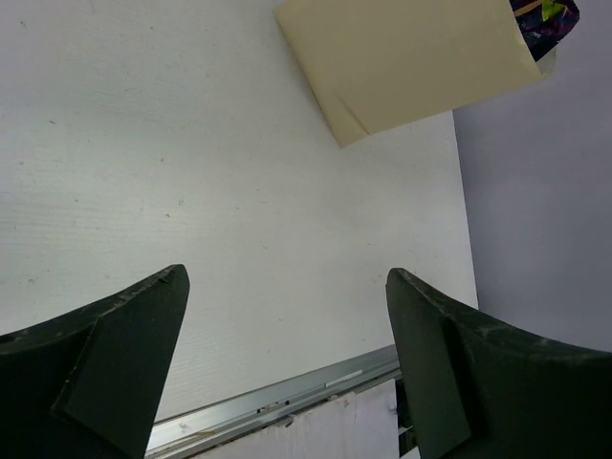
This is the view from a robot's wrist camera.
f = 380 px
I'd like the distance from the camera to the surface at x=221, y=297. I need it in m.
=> Approximately 0.394 m.
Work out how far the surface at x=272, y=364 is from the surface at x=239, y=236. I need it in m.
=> Approximately 0.150 m.
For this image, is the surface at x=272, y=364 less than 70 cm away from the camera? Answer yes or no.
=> Yes.
